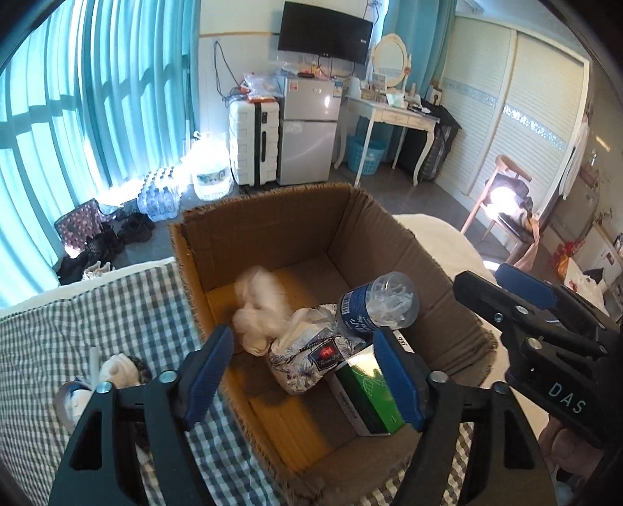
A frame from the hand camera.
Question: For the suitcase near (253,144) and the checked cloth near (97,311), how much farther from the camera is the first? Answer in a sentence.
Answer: The suitcase near (253,144) is more remote from the camera than the checked cloth near (97,311) by 107.0 cm.

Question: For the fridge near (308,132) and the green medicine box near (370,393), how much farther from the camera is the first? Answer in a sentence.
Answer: The fridge near (308,132) is more remote from the camera than the green medicine box near (370,393) by 122.0 cm.

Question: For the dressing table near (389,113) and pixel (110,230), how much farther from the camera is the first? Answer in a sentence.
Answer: The dressing table near (389,113) is more remote from the camera than pixel (110,230) by 36.1 cm.

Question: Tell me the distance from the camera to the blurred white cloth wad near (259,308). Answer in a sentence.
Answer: From the look of it, the blurred white cloth wad near (259,308) is 25.2 cm from the camera.

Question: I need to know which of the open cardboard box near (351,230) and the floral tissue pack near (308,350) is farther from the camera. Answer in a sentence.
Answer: Depth comparison of the open cardboard box near (351,230) and the floral tissue pack near (308,350): the farther is the open cardboard box.

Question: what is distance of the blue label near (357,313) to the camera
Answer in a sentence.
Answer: The distance from the camera to the blue label near (357,313) is 26.4 cm.

